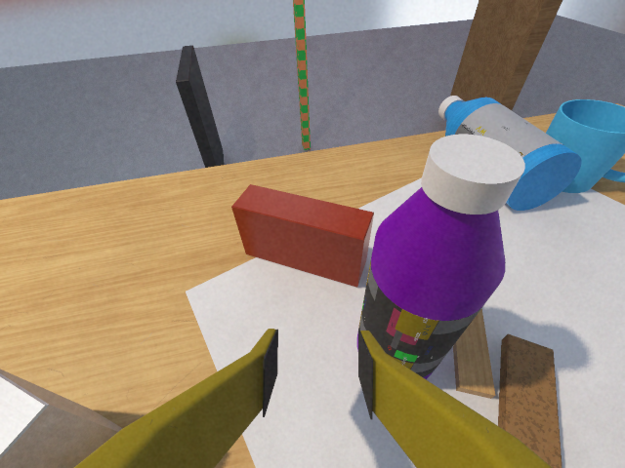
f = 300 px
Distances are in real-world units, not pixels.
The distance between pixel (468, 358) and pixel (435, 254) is 13.1 centimetres.
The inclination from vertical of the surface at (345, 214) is 90 deg.
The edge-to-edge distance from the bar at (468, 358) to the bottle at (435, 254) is 1.1 centimetres.
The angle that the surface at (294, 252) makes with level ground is 90 deg.
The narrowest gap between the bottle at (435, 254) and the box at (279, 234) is 2.6 centimetres.
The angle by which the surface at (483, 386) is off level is 1 deg.
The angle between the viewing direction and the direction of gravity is 43 deg.
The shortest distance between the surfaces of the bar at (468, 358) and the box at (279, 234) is 7.1 centimetres.
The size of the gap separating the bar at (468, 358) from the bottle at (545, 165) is 11.4 centimetres.
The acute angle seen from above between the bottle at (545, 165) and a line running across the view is 77 deg.
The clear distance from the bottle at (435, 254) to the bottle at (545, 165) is 15.3 centimetres.
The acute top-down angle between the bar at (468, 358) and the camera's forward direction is 15 deg.
